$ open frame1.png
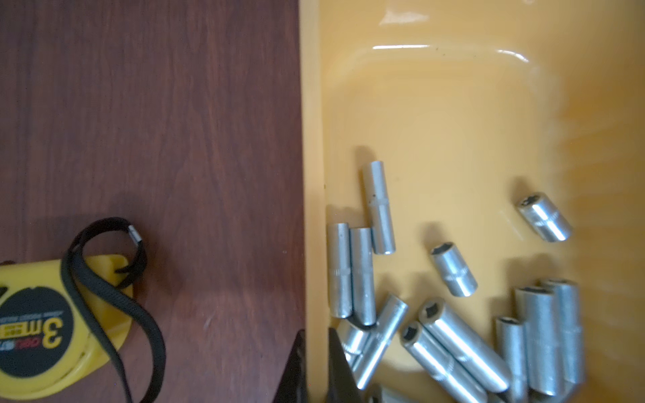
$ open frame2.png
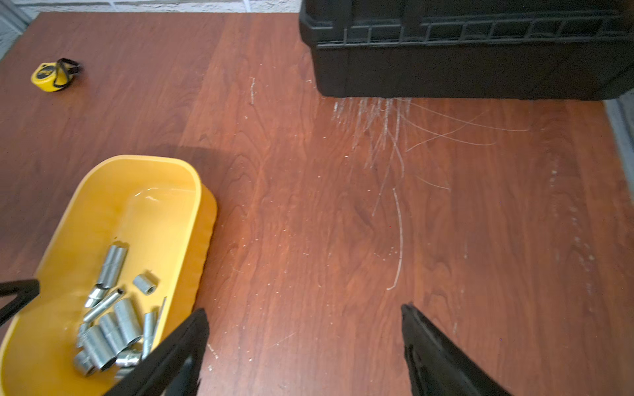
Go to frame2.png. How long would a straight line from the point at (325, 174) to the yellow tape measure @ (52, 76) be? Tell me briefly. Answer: roughly 53.5 cm
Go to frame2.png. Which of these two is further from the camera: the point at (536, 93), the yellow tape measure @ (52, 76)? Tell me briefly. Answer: The yellow tape measure @ (52, 76) is further.
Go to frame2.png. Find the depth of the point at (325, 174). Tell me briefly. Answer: I'd estimate 30.1 cm.
